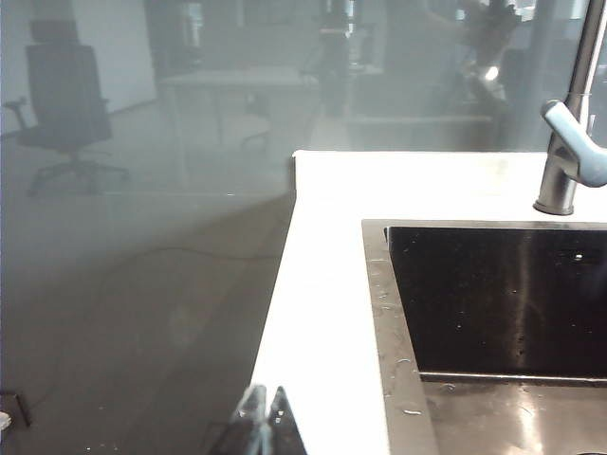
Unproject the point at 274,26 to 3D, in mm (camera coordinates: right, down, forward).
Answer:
(-46, -253, 538)

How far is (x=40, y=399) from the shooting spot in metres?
0.733

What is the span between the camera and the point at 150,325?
68.6 centimetres

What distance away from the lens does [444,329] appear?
19.97 inches

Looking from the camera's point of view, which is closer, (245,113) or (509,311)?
(509,311)

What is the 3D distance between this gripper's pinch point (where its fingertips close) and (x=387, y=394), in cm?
17.1

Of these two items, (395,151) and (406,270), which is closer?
(406,270)

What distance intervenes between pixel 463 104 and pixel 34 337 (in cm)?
73.7

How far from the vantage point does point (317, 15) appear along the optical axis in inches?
21.10

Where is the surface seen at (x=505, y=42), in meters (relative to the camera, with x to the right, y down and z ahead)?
(0.247, -0.238, 0.552)

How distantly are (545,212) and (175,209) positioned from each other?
1.619ft

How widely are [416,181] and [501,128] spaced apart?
5.25 inches

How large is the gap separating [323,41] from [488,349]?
430 mm

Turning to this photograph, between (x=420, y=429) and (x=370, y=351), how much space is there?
6.7 centimetres

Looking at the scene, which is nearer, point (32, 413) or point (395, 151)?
point (395, 151)

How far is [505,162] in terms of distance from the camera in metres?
0.589

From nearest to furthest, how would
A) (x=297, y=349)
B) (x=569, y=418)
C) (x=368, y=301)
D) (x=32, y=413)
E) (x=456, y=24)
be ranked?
1. (x=297, y=349)
2. (x=368, y=301)
3. (x=569, y=418)
4. (x=456, y=24)
5. (x=32, y=413)

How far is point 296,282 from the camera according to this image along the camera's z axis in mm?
369

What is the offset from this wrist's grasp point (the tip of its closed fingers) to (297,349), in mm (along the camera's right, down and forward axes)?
(0, 42, 191)

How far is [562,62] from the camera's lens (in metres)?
0.560

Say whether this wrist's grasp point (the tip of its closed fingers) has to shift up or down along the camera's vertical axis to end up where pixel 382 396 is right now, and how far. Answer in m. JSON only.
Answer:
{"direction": "down", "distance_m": 0.058}

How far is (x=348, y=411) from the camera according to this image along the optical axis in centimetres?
23.7

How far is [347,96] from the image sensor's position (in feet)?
1.875

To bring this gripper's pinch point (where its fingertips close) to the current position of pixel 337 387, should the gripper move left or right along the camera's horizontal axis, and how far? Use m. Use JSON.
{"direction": "right", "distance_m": 0.024}

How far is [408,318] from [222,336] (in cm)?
32.9

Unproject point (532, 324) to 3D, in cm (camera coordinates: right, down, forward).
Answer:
(25.7, 11.2, 50.3)

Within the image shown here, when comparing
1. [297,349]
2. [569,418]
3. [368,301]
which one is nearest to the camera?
[297,349]
